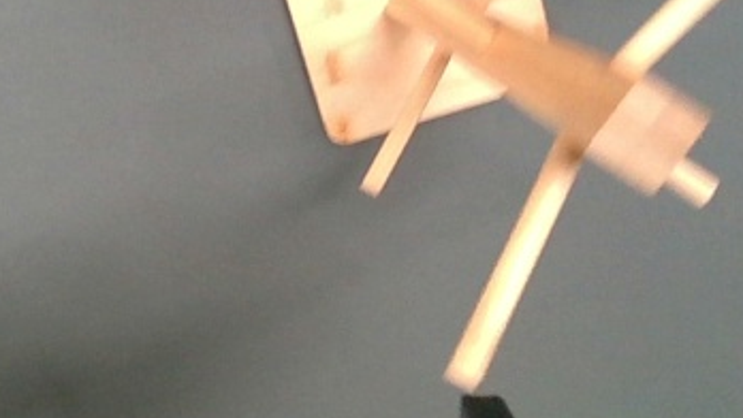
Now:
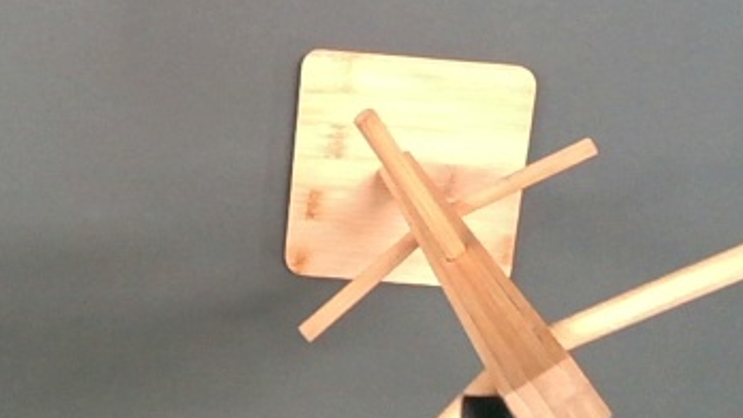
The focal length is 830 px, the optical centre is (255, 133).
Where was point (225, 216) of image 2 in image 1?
[252, 115]
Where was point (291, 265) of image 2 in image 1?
[335, 137]
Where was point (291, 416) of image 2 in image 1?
[394, 281]
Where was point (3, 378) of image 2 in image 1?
[107, 352]
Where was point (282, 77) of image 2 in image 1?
out of view
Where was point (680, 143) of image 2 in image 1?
out of view
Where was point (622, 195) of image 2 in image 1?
out of view
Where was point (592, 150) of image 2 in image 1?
out of view
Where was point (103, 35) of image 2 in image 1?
out of view
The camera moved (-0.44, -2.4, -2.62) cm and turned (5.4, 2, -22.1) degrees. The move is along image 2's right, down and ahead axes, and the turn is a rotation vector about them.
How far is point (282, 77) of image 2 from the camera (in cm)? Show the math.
In image 1: out of view, so can't triangulate
Estimated depth: about 58.0 cm
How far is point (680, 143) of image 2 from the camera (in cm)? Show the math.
In image 1: out of view, so can't triangulate
Estimated depth: about 58.3 cm
